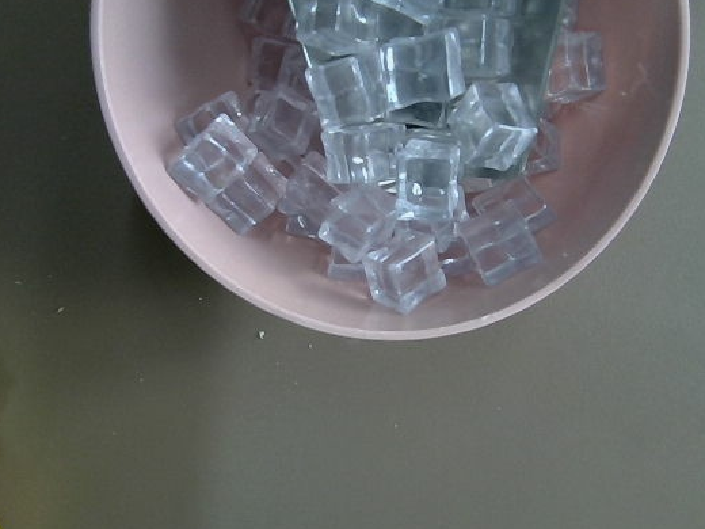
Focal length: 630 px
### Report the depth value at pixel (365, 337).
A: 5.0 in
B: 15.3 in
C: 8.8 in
C: 8.8 in

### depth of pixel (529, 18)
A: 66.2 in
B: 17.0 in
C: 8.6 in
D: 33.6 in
C: 8.6 in

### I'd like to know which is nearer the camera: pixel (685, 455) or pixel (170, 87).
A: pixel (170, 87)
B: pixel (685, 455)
A: pixel (170, 87)

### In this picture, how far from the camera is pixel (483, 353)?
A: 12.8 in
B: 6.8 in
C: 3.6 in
A: 12.8 in

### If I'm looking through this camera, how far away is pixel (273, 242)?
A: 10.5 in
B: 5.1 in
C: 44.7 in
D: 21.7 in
A: 10.5 in

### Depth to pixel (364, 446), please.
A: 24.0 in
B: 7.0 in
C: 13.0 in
C: 13.0 in

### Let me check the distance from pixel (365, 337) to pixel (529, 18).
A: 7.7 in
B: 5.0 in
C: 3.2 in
B: 5.0 in

